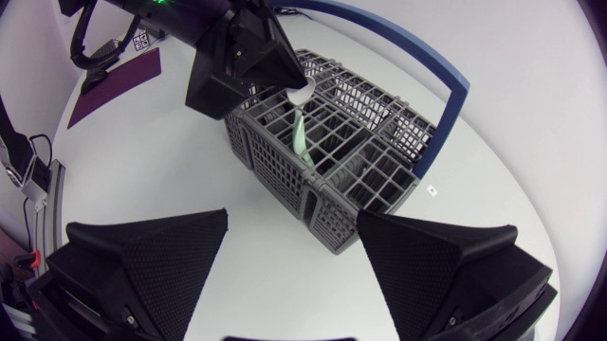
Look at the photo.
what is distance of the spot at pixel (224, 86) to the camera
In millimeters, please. 78 mm.
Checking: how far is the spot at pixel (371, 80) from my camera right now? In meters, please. 0.454 m.
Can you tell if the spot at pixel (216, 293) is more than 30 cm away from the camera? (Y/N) N.
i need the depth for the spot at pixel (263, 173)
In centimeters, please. 25.7 cm.
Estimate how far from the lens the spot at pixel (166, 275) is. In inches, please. 2.0 in.
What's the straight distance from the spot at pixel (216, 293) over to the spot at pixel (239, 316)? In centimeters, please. 3.8 cm.
